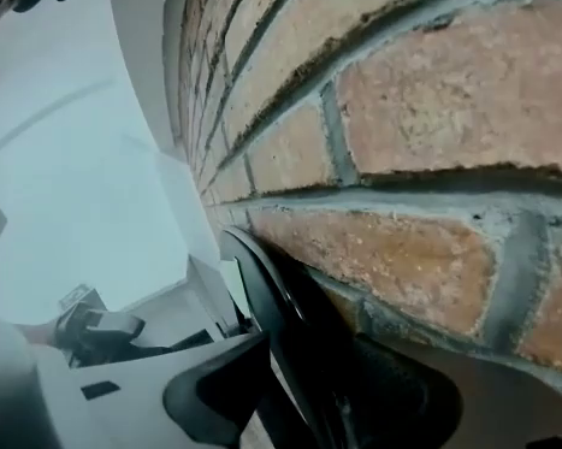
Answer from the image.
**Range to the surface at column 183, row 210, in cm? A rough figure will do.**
109cm.

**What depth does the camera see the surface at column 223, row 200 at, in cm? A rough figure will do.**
35cm.

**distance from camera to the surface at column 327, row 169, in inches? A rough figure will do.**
3in.

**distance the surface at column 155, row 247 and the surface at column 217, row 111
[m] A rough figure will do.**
1.15m.

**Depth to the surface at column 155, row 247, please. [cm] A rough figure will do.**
107cm.

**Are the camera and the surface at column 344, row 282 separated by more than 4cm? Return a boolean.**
True

